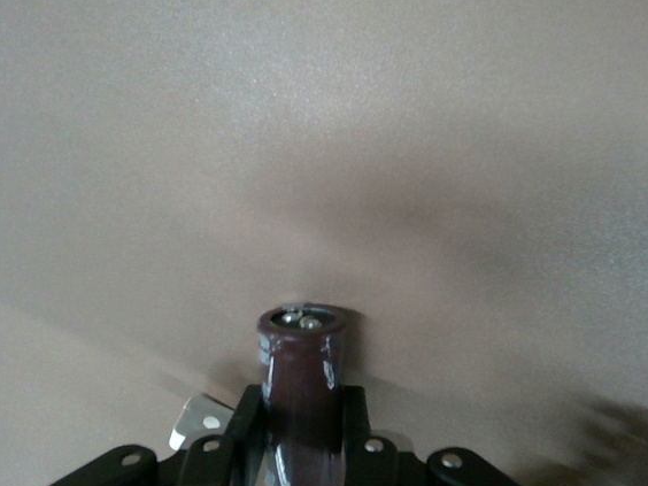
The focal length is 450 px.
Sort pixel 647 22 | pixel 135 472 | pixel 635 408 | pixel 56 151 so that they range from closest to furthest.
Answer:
pixel 135 472, pixel 647 22, pixel 635 408, pixel 56 151

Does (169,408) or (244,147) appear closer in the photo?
(244,147)

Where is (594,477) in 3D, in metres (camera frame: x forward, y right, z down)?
(0.155, 0.098, 0.085)

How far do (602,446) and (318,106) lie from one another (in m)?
0.15

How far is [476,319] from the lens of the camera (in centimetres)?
15.2

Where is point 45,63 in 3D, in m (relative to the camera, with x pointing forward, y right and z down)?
(0.162, -0.100, -0.064)

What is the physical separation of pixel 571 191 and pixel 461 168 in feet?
0.11

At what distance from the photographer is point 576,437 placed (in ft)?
0.51

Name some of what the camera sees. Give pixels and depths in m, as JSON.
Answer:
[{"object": "dark maroon capacitor", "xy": [301, 369], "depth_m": 0.138}]

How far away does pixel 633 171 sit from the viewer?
133mm

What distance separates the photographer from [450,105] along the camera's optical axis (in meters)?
0.14

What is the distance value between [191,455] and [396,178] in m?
0.10

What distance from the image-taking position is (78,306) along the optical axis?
0.18m

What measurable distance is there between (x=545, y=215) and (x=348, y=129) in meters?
0.07

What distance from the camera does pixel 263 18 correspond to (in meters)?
0.14

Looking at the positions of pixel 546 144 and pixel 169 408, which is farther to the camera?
pixel 169 408

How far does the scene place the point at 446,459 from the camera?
0.11m

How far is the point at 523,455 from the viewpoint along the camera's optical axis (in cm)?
15.9
